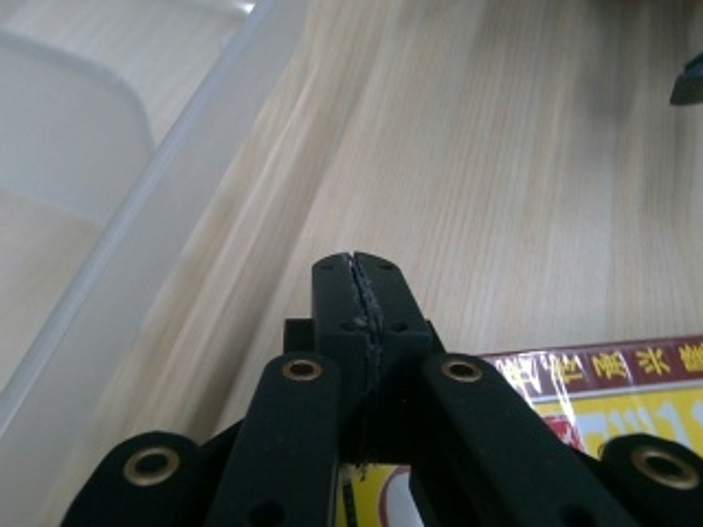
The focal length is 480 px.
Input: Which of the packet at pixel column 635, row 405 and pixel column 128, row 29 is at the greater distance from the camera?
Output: pixel column 128, row 29
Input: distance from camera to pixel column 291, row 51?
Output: 16.9 centimeters
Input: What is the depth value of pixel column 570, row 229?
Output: 15.9 centimeters
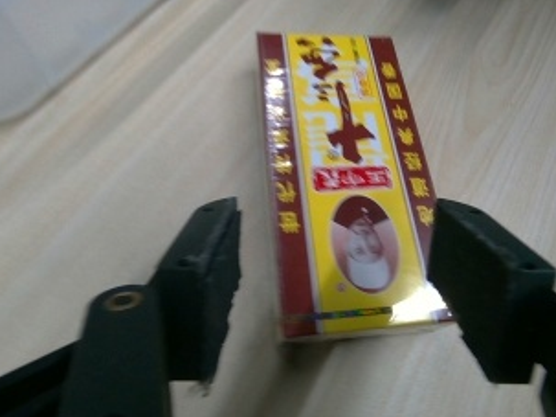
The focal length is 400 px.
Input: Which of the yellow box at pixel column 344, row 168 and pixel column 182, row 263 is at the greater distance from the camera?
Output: the yellow box at pixel column 344, row 168
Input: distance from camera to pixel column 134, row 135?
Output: 16.6 centimeters
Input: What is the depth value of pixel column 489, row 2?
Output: 22.1 centimeters
